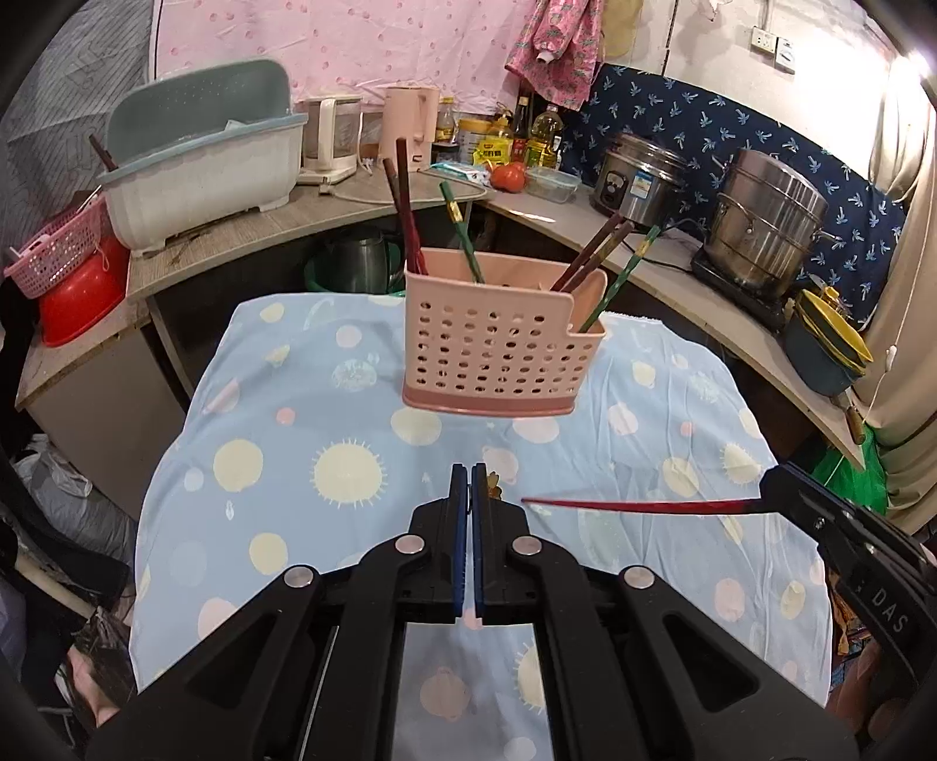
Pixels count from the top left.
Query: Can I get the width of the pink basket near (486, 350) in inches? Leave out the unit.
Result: 7.0
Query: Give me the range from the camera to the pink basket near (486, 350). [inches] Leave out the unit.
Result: 12.4
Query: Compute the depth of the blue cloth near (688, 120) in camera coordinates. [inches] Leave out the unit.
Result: 29.9
